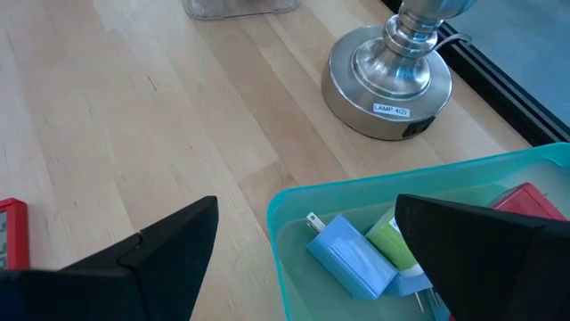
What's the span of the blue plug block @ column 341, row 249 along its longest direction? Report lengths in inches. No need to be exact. 2
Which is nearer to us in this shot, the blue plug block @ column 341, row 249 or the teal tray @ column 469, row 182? blue plug block
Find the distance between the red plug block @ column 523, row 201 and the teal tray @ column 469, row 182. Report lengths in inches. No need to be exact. 2
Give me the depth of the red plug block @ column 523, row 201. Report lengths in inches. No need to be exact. 8
